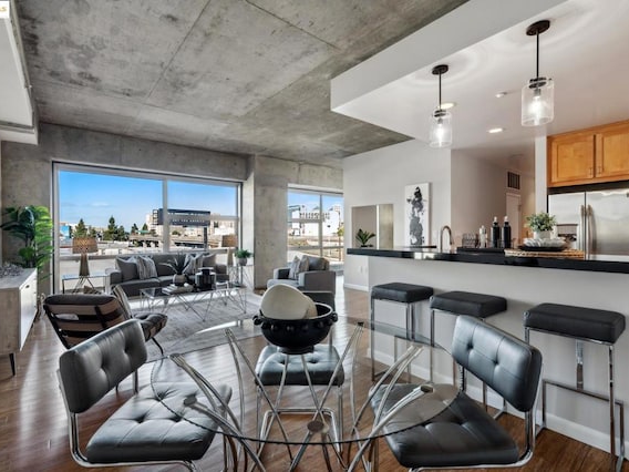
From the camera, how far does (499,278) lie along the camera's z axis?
7.97ft

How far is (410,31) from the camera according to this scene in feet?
9.70

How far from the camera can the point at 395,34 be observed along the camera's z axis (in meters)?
3.00

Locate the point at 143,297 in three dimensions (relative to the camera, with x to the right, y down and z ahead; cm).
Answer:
(-279, 100, 539)

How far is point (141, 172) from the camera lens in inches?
261

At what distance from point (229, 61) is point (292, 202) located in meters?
5.60

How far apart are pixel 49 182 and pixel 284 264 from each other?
470 centimetres

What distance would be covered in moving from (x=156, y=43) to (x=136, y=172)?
408cm

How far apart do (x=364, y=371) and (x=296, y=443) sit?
92 cm

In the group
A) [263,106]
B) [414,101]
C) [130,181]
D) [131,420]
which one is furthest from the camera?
[130,181]

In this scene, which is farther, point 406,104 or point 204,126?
point 204,126

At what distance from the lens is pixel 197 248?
7392 mm

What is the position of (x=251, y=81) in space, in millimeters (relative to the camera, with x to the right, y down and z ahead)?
(-738, -1812, 3899)

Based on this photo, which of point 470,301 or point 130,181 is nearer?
point 470,301

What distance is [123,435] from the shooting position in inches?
50.5

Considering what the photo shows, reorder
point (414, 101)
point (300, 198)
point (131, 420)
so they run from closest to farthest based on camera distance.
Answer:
point (131, 420), point (414, 101), point (300, 198)

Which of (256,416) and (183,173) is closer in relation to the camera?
(256,416)

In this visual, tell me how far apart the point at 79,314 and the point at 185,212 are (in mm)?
4916

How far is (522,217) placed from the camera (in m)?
7.45

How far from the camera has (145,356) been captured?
1708 mm

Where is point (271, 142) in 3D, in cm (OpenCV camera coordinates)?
(-85, -184, 656)

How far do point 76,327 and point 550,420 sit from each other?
345 centimetres

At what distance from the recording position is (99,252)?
246 inches
